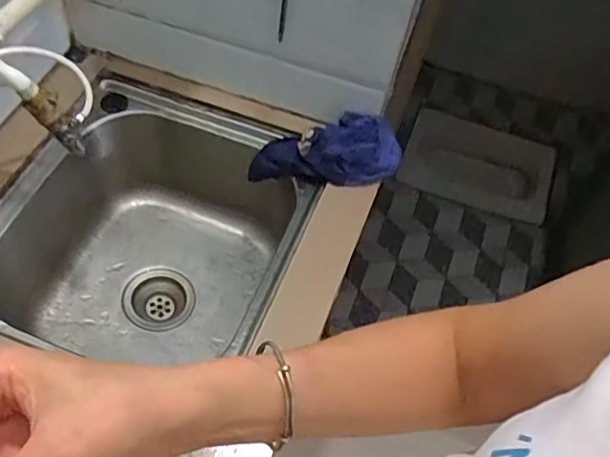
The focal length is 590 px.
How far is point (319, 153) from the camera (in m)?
0.760
